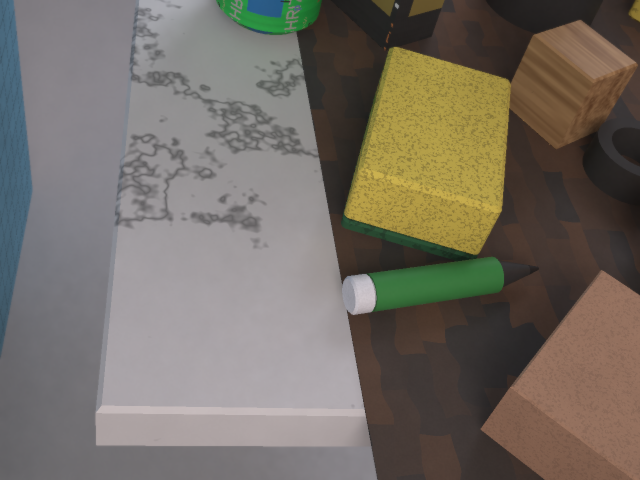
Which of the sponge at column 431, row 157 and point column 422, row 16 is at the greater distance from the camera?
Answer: Point column 422, row 16
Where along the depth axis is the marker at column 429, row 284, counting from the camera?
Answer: 33.8 cm
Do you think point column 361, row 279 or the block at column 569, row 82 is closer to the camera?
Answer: Point column 361, row 279
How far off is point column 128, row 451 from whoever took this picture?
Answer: 125.9 cm
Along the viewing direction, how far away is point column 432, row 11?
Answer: 46.8 cm
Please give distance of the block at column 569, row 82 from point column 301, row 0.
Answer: 14.9 cm
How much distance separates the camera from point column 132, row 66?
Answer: 41.8 cm
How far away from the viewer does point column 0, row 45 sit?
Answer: 117.2 cm
